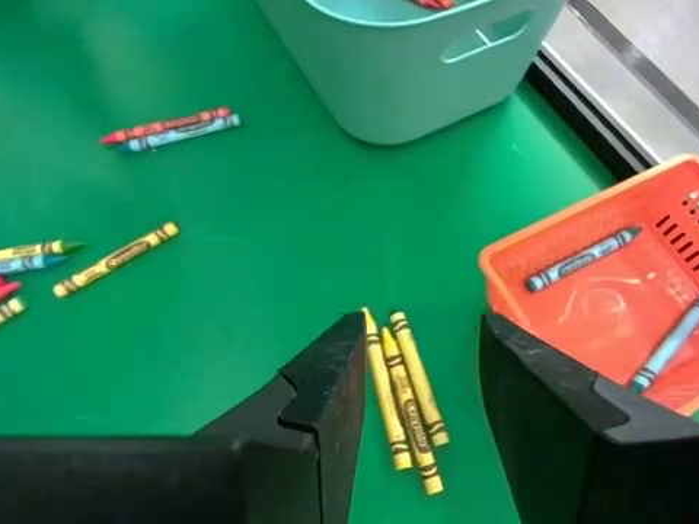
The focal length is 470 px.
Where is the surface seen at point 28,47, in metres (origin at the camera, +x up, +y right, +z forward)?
(0.174, -0.258, 0.399)

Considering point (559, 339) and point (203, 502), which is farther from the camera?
point (559, 339)

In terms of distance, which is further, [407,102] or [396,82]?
[407,102]

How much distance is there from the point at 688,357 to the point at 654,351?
0.064ft

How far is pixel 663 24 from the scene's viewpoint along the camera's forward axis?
5.174ft

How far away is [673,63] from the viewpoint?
4.893ft

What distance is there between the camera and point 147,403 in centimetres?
27.2

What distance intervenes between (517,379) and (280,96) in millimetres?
330

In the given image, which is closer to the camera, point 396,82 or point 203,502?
point 203,502

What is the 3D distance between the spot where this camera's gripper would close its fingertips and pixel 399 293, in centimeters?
18.5

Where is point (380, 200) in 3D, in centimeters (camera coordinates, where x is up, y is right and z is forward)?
(4.2, 2.2, 32.2)

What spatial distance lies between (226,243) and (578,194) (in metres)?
0.241

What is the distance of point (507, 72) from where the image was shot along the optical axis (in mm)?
307

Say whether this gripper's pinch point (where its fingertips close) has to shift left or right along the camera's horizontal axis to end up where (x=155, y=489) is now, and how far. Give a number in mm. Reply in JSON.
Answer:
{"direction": "left", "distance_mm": 33}

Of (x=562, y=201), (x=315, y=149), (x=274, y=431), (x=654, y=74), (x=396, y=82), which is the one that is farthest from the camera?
(x=654, y=74)

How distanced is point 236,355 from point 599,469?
9.63 inches

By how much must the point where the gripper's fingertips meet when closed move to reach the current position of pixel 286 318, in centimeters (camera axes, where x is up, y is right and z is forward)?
(-1.6, -5.7, 18.2)

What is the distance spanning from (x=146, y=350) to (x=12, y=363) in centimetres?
7.6

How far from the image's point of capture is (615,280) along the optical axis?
284 mm

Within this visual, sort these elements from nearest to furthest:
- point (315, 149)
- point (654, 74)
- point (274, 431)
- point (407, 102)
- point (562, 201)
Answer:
1. point (274, 431)
2. point (407, 102)
3. point (562, 201)
4. point (315, 149)
5. point (654, 74)

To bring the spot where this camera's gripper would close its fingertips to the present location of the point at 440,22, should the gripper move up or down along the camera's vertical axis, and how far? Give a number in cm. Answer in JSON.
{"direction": "up", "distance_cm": 13.6}

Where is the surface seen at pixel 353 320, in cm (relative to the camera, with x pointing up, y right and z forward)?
(-1.3, 0.1, 10.2)

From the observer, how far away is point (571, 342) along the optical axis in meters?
0.270

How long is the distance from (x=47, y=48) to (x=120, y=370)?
0.285 metres

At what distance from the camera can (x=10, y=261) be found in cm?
30.8

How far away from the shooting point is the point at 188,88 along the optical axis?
0.374m

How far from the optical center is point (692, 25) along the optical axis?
1.569m
